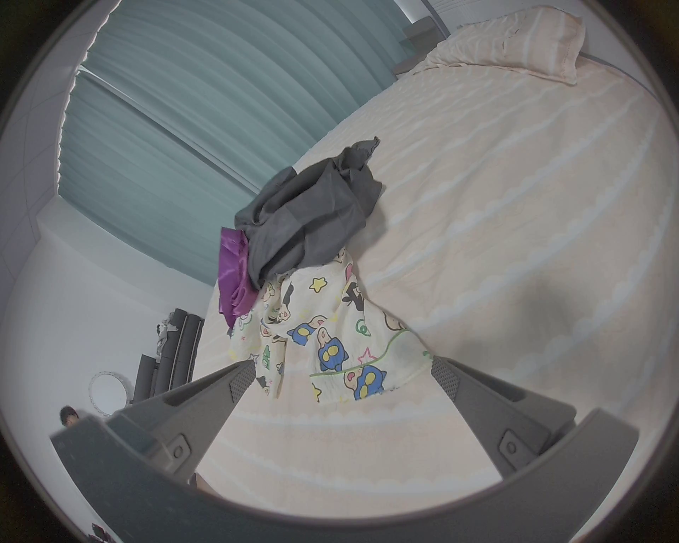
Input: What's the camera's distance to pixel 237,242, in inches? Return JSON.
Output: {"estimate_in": 11.6}
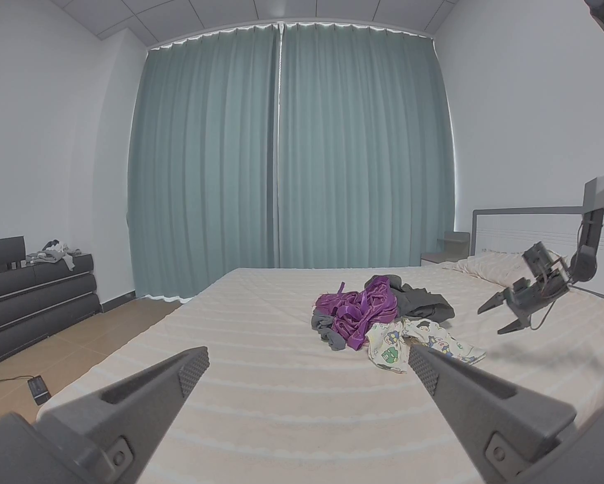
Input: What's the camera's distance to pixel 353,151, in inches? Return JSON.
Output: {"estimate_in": 69.9}
